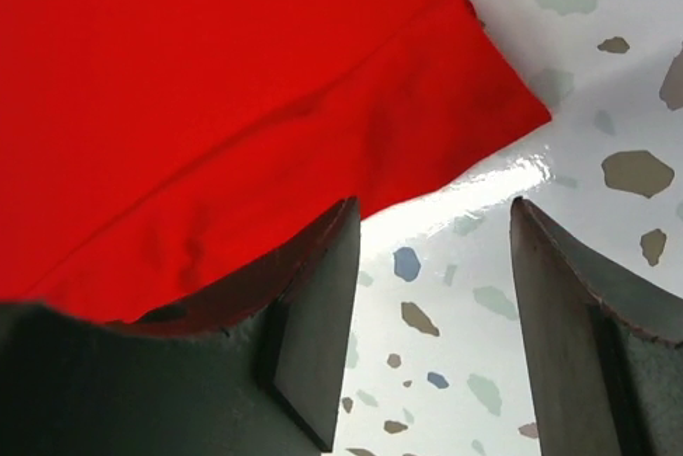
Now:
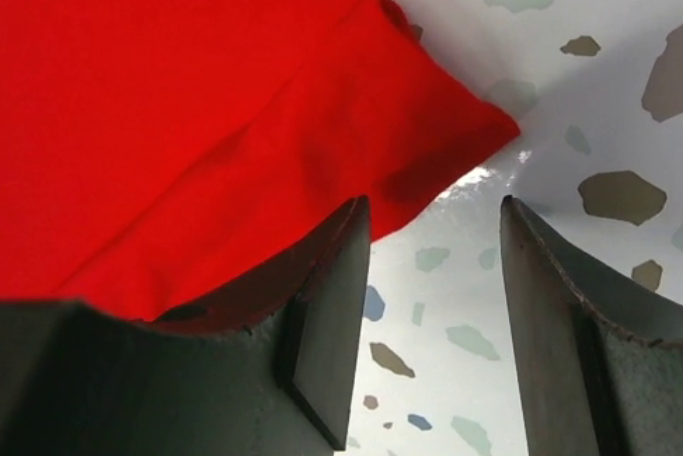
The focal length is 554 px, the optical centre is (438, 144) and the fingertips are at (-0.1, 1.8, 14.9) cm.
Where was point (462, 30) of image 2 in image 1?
[518, 26]
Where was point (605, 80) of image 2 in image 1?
[631, 74]
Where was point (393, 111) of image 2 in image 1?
[452, 90]
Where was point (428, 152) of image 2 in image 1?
[477, 125]
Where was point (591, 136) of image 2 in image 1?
[615, 120]
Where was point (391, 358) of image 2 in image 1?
[420, 317]
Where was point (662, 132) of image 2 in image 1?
[674, 119]
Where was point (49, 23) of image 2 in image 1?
out of view
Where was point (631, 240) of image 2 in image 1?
[642, 211]
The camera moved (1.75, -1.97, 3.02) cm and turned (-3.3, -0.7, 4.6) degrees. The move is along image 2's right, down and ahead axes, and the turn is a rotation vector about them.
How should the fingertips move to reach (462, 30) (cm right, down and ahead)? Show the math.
Match in image 1: (518, 26)
Lens distortion: small
With the camera's turn undone = (518, 26) rotated by (3.3, 0.7, -4.6) degrees = (515, -14)
Shift in x = 515 - 462 = 53 px
Pixels from centre = 515 - 438 = 77 px
Depth = (focal length * move right - pixels from centre * move ahead) / shift = (554 * 1.75 - 77 * 3.02) / 53 = (969.5 - 232.54) / 53 = 736.96 / 53 = 13.9 cm
Right of the camera = (x - centre x) * depth / focal length = (462 - 438) * 13.9 / 554 = 0.6 cm
Down from the camera = (y - centre y) * depth / focal length = (30 - 144) * 13.9 / 554 = -2.9 cm
From the fingertips = (right, down, depth) - fingertips = (0.6, -2.9, 13.9) - (-0.1, 1.8, 14.9) = (0.7, -4.7, -1.0) cm
If I closed now, would that point be between the fingertips? no
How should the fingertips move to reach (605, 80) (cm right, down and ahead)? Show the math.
Match in image 1: (631, 74)
Lens distortion: small
With the camera's turn undone = (631, 74) rotated by (3.3, 0.7, -4.6) degrees = (633, 25)
Shift in y = 25 - 80 = -55 px
Pixels from centre = 25 - 144 = -119 px
Depth = (focal length * move down - pixels from centre * move ahead) / shift = (554 * (-1.97) - (-119) * 3.02) / (-55) = (-1091.38 - (-359.38)) / (-55) = -732 / (-55) = 13.3 cm
Right of the camera = (x - centre x) * depth / focal length = (605 - 438) * 13.3 / 554 = 4.0 cm
Down from the camera = (y - centre y) * depth / focal length = (80 - 144) * 13.3 / 554 = -1.5 cm
From the fingertips = (right, down, depth) - fingertips = (4.0, -1.5, 13.3) - (-0.1, 1.8, 14.9) = (4.1, -3.3, -1.6) cm
If I closed now, would that point be between the fingertips? no
